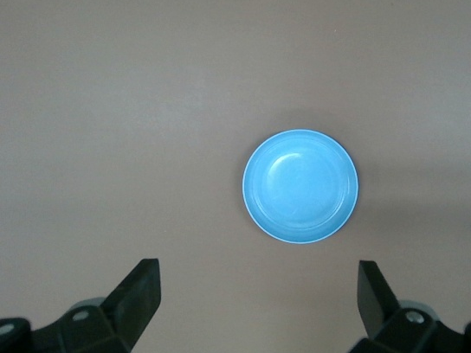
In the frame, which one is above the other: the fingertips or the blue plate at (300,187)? The blue plate at (300,187).
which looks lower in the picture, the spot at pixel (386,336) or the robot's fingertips The spot at pixel (386,336).
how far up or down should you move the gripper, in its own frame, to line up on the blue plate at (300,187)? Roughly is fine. Down by 4 cm.
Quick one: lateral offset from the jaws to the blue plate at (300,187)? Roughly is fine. Right by 5 cm.
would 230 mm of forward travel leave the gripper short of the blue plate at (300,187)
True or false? True.
